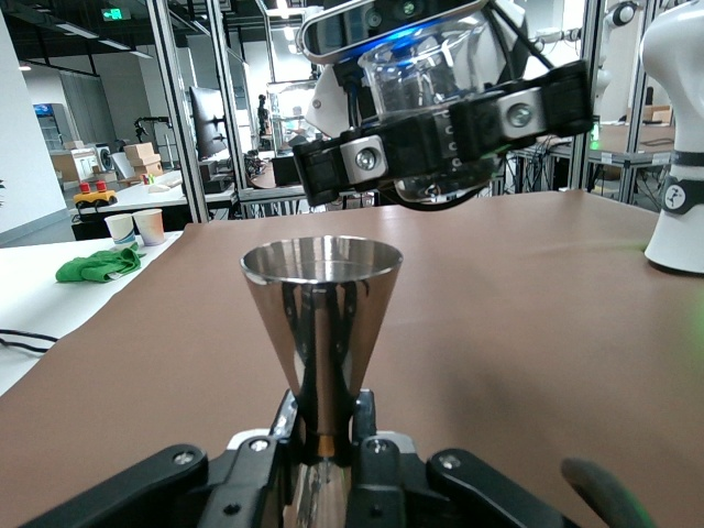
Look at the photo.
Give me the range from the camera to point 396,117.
20.9 centimetres
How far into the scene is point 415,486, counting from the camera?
10.9 centimetres
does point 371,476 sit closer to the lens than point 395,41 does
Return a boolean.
true
